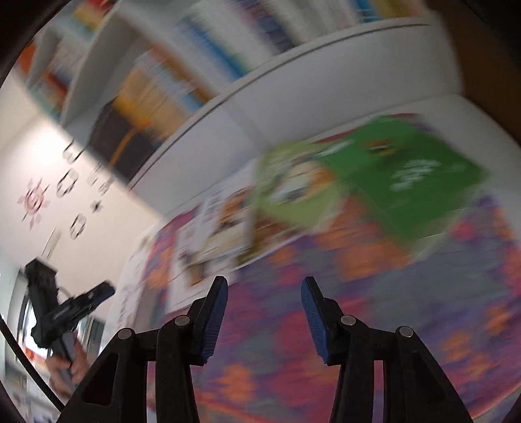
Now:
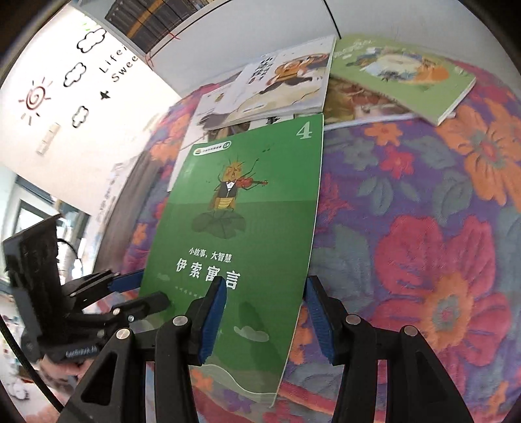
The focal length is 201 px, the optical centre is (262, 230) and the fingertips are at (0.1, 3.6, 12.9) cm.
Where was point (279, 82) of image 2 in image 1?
[225, 223]
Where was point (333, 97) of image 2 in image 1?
[258, 232]
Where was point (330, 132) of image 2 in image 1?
[254, 264]
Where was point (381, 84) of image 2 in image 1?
[286, 209]
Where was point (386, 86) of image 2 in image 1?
[289, 209]
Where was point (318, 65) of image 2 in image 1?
[248, 202]
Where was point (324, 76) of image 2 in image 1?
[250, 216]
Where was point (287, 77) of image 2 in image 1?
[230, 217]
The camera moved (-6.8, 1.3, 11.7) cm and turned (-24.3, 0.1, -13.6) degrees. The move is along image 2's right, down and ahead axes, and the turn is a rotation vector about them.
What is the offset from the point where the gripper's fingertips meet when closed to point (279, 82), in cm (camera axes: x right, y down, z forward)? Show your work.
In image 1: (225, 223)
Lens distortion: too large to triangulate
Depth by eye: about 19.9 cm
Right of the camera: about 2.1 cm
Down from the camera: about -18.4 cm
From the fingertips = (right, down, depth) - fingertips = (2.1, -18.4, 19.9) - (0.1, 3.6, 12.9) = (2.0, -22.0, 7.0) cm
Is that point where the fingertips would close? no
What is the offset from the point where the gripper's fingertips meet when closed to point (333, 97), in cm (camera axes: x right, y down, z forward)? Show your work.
In image 1: (258, 232)
Lens distortion: too large to triangulate
Depth by eye: about 16.7 cm
Right of the camera: about 7.5 cm
Down from the camera: about -14.0 cm
From the fingertips = (right, down, depth) - fingertips = (7.5, -14.0, 16.7) - (0.1, 3.6, 12.9) = (7.4, -17.6, 3.8) cm
Is that point where the fingertips would close? no
